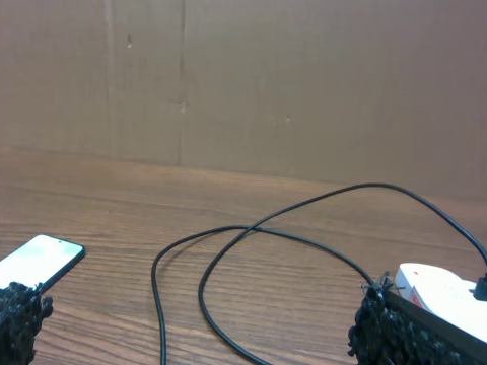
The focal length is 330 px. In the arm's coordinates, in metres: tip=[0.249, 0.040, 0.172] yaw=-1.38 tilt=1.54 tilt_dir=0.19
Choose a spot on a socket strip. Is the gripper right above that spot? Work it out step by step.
Socket strip: at (455, 294)
Where the gripper would land: below the image
Offset right in the image ≈ 0.223 m
Offset up in the image ≈ 0.142 m
Image right, in the arm's axes = (cos(yaw), sin(yaw)) = (cos(-1.38), sin(-1.38)) = (0.190, -0.982)
Image up, in the arm's axes = (-sin(yaw), cos(yaw)) = (0.982, 0.190)
Move = offset right · image right + offset up · image up = 0.223 · (0.190, -0.982) + 0.142 · (0.982, 0.190) = (0.182, -0.192) m
New position = tip + move = (0.249, 0.040) + (0.182, -0.192) = (0.431, -0.152) m
Distance to move = √(0.182² + (-0.192)²) = 0.265 m
Lined up (within 0.02 m)? 0.265 ≥ 0.02, so no
